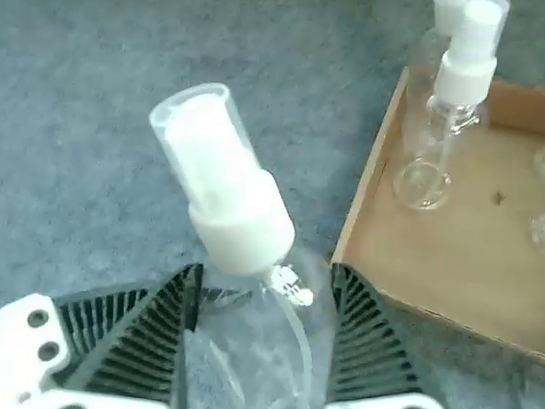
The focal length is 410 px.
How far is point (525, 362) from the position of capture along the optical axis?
9.34 inches

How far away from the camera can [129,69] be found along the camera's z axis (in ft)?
1.262

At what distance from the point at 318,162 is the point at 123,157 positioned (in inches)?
6.43

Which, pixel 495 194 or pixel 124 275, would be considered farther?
pixel 124 275

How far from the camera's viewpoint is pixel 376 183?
28.1 centimetres

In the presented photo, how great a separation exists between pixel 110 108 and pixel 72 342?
0.298 metres

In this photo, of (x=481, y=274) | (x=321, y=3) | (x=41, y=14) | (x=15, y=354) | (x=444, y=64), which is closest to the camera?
(x=15, y=354)

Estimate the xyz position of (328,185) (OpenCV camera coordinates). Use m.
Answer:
(0.041, -0.014, 0.302)

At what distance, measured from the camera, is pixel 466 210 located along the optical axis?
274 mm

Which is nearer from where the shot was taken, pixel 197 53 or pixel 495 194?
pixel 495 194

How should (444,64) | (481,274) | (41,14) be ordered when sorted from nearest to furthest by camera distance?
(444,64)
(481,274)
(41,14)

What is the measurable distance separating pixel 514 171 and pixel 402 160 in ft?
0.235

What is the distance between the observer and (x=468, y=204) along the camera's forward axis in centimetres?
27.6

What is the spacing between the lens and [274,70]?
1.147 ft

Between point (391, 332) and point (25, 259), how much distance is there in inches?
12.79

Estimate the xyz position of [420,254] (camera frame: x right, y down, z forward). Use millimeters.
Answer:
(96, 33, 270)

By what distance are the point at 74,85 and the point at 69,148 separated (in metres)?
0.070

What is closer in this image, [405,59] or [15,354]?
[15,354]

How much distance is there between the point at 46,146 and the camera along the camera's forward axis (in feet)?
1.220

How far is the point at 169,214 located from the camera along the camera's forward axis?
1.053 feet

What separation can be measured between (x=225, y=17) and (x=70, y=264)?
0.254 metres

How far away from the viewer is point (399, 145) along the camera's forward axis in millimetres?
301

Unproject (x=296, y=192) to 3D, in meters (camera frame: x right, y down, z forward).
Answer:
(0.018, -0.009, 0.305)
